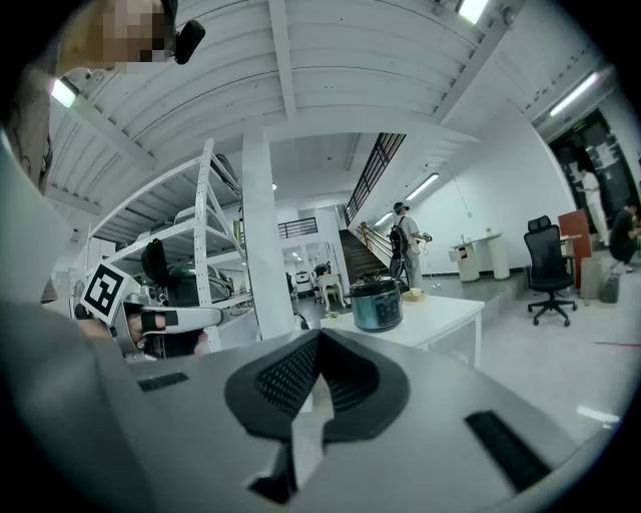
What's the camera depth reading for pixel 334,144? (Unit: feet)
Answer:
17.2
I'm wondering how far pixel 313,133 is from pixel 334,144. (Unit: feet)
Answer:
15.7
What is the distance between pixel 381,181 and pixel 353,156, measured point to point? (Unit: feet)
Answer:
11.2
Which would the camera see as farther away: pixel 313,133 or pixel 234,263?
Answer:
pixel 234,263
Which lies at a shorter distance from the camera: pixel 353,156 or pixel 381,181?
Answer:
pixel 381,181
Of pixel 412,224 and pixel 231,321, which lies nearer to the camera?
Answer:
pixel 231,321
what's the real distance pixel 231,321 to pixel 412,224
(Unit: feet)
Answer:
8.8
